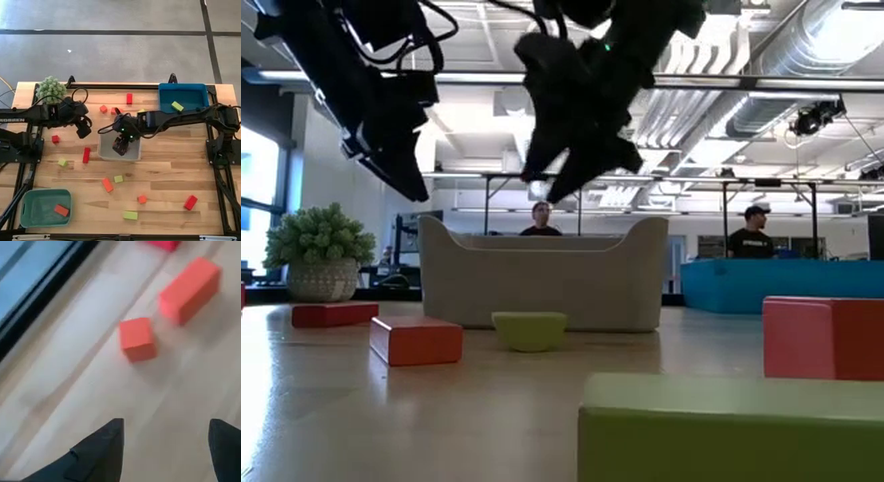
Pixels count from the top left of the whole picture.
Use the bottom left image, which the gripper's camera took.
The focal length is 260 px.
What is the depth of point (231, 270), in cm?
27.8
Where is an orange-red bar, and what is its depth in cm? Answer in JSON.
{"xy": [190, 290], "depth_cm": 24.7}
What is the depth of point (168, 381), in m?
0.252
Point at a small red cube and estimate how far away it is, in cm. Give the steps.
Location: (137, 338)
Endpoints: (132, 319), (141, 361)
Size in pixels = sqrt((141 - 132)^2 + (361 - 319)^2) = 43 px
Real size: about 4.1 cm
Depth = focal length * real size / size in pixels = 260 * 4.1 / 43 = 24.8 cm
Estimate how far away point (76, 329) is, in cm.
29.2
